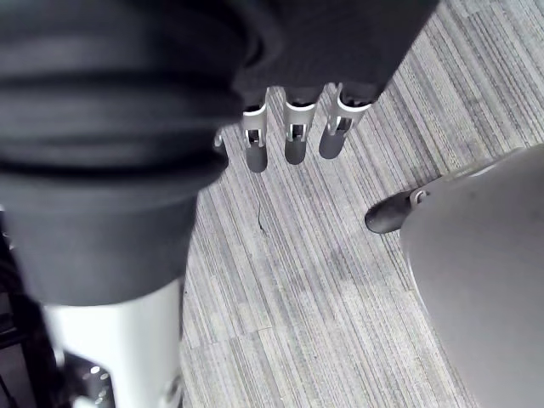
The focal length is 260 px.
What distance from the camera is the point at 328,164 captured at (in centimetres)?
65.7

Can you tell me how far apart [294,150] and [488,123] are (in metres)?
0.581

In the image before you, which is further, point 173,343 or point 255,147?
point 255,147

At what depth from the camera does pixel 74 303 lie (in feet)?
0.206

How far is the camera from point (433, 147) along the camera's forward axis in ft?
1.838

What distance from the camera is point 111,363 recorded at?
0.068m

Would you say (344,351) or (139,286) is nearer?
(139,286)

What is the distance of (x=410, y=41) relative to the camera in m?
0.072

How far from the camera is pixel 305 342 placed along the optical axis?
0.657 m

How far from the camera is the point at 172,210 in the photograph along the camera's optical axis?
62 mm

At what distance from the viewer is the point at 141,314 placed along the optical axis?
0.223ft

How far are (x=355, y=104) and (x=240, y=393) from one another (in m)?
0.835

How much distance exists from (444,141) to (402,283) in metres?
0.323

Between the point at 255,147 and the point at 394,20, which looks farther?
the point at 255,147

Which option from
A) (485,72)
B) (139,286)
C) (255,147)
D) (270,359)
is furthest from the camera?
(270,359)

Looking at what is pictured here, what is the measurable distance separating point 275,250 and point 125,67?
679 millimetres

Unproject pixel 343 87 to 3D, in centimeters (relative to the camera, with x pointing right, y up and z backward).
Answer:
(3.1, 4.9, -10.1)

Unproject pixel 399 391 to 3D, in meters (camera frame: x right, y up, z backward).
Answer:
(0.296, -0.391, -0.562)

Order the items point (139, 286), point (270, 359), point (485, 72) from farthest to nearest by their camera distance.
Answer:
point (270, 359) > point (485, 72) > point (139, 286)

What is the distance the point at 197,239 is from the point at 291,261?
33.1cm

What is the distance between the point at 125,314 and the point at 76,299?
0.012 meters

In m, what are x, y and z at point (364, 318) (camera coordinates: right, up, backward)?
(0.233, -0.245, -0.601)

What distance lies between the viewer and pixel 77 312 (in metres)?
0.063
